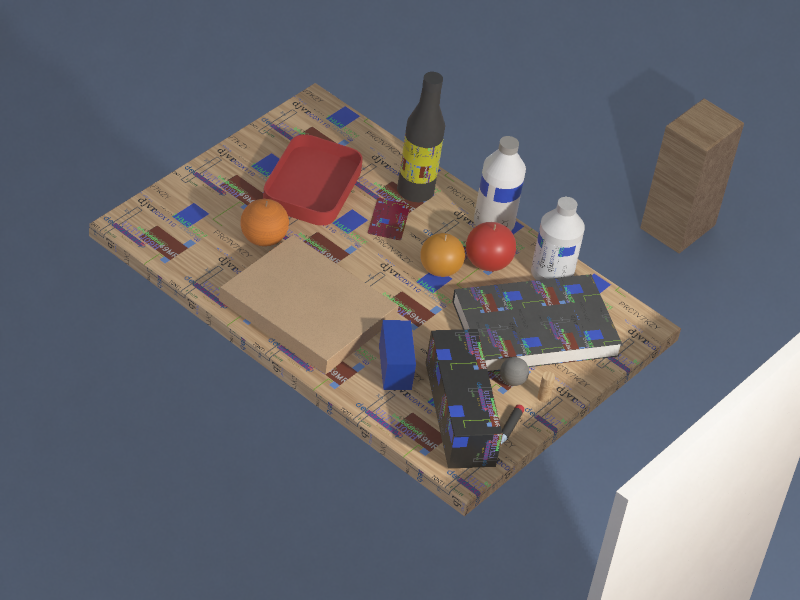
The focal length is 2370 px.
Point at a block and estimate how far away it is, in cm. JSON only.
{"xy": [397, 355], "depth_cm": 343.2}
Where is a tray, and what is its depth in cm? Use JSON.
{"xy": [314, 179], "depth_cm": 375.6}
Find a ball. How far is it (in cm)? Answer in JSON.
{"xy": [514, 371], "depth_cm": 346.0}
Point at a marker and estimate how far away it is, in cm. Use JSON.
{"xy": [512, 422], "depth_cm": 341.9}
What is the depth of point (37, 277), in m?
4.850
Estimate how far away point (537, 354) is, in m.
3.507
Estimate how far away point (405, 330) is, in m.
3.469
